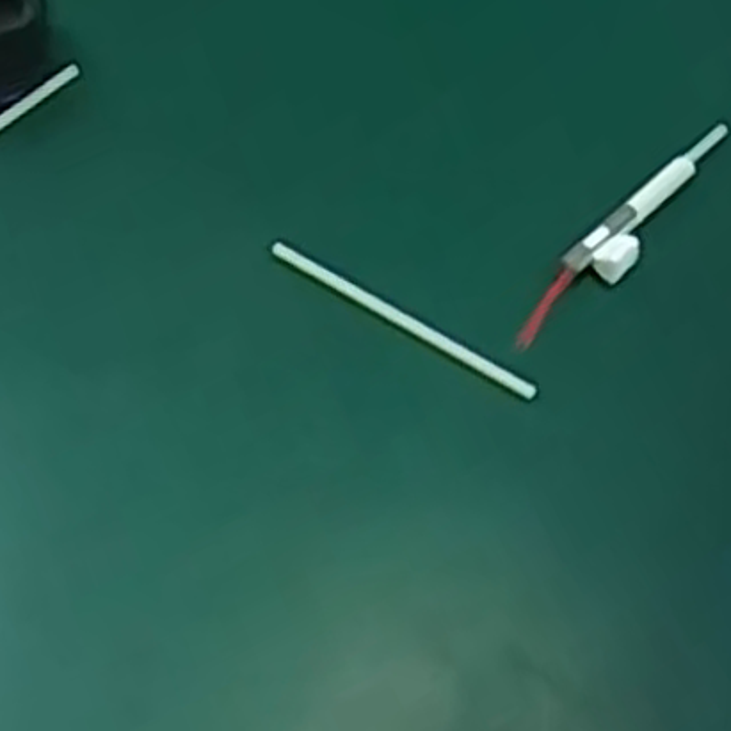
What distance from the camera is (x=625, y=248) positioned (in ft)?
0.841

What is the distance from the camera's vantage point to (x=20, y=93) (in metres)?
0.279

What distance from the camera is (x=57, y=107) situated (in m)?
0.288

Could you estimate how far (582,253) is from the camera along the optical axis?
0.257m
